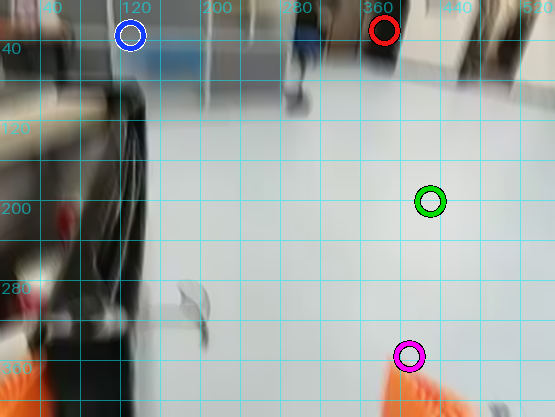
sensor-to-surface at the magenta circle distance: 1.34 metres
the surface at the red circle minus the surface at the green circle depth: 6.29 metres
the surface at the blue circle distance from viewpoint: 3.58 metres
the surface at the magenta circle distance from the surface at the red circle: 8.67 metres
